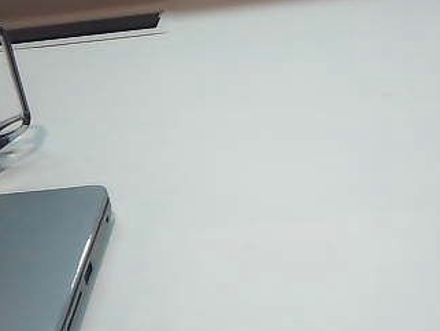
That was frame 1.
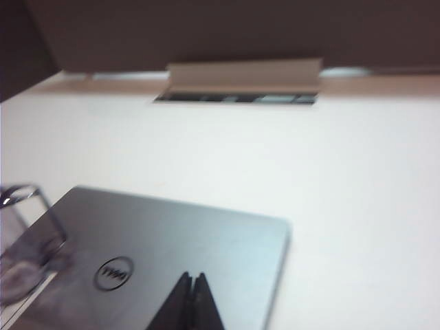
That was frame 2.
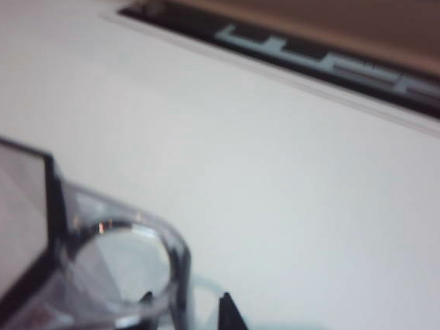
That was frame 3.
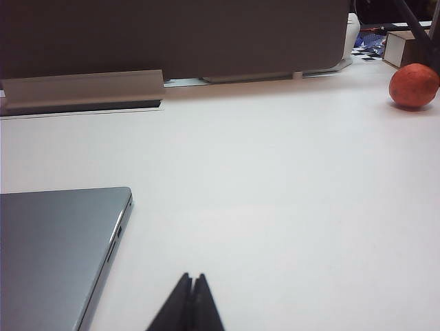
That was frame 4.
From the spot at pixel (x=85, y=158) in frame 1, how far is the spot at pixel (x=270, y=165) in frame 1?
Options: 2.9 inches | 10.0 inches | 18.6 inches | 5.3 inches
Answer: 5.3 inches
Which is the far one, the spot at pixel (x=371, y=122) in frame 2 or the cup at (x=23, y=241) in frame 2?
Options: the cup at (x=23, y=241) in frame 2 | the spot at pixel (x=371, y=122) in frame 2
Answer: the spot at pixel (x=371, y=122) in frame 2
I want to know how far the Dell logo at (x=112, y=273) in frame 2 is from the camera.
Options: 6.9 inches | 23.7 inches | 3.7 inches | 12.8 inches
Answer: 12.8 inches
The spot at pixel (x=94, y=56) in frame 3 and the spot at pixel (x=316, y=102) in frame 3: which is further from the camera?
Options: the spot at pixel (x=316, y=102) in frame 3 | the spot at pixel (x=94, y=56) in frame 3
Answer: the spot at pixel (x=94, y=56) in frame 3
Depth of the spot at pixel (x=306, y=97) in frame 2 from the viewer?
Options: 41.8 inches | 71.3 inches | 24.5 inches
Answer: 24.5 inches
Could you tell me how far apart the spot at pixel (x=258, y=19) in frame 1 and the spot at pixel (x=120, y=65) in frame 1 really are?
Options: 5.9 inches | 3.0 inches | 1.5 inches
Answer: 5.9 inches
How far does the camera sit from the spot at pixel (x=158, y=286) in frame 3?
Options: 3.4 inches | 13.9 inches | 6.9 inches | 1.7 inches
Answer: 6.9 inches
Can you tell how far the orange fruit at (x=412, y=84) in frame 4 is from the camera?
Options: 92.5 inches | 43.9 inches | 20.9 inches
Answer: 20.9 inches
